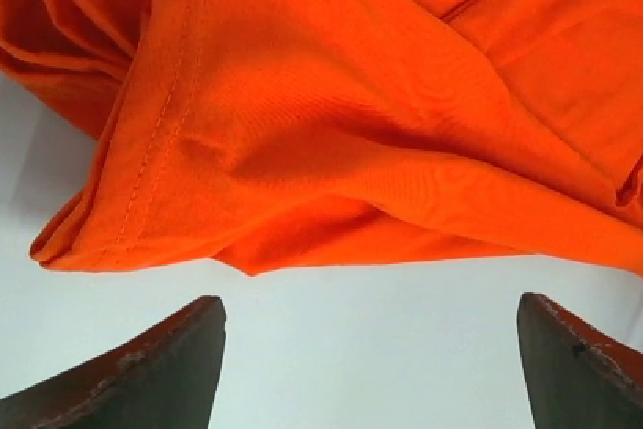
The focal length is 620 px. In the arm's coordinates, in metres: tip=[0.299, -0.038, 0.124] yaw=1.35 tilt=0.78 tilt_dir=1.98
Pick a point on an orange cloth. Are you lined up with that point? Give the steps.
Orange cloth: at (296, 102)
Where the gripper would land if lowered vertically: (234, 215)
Gap right in the image ≈ 0.034 m
Gap up in the image ≈ 0.029 m
Image right, in the arm's axes = (cos(yaw), sin(yaw)) = (cos(1.35), sin(1.35)) = (0.219, 0.976)
Image up, in the arm's axes = (-sin(yaw), cos(yaw)) = (-0.976, 0.219)
Move = gap right × image right + gap up × image up = 0.034 × (0.219, 0.976) + 0.029 × (-0.976, 0.219) = (-0.021, 0.040) m
Target = tip + move = (0.299, -0.038) + (-0.021, 0.040) = (0.278, 0.002) m
Length of the move = √((-0.021)² + 0.040²) = 0.045 m
Lined up (within 0.02 m)? 0.045 ≥ 0.02, so no
